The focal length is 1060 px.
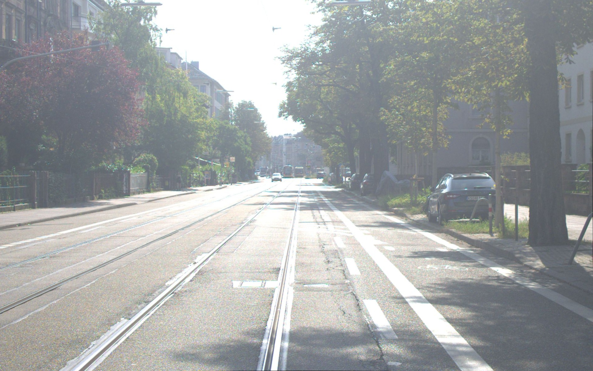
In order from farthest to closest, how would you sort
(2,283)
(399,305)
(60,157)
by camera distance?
(60,157)
(2,283)
(399,305)

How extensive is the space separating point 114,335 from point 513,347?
3.89 m

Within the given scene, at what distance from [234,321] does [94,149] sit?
1754 inches

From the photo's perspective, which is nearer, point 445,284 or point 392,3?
point 445,284

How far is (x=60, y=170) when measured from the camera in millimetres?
52415

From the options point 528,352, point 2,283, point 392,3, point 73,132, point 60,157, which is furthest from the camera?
point 60,157

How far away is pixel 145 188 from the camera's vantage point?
75302mm

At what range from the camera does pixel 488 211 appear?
29106 millimetres

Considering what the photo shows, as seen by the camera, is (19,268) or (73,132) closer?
(19,268)

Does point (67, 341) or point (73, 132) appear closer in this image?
point (67, 341)

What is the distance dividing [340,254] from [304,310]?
875 cm

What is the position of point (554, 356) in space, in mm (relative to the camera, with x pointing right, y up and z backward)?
(2350, -1565, -9563)

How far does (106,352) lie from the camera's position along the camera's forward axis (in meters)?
9.44

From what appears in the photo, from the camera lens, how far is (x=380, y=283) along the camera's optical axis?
15572 mm

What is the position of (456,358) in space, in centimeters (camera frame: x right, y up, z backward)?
(142, -153, -925)

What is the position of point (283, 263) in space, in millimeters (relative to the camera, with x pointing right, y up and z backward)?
(-201, -1476, -19328)

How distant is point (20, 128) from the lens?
202ft

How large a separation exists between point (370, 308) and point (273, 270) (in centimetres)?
506

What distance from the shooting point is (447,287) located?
1505 cm

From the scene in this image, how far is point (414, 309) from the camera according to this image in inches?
495

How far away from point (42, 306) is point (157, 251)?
29.9ft

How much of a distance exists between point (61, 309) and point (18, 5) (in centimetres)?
5407

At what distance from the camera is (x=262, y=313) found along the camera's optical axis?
12172 mm
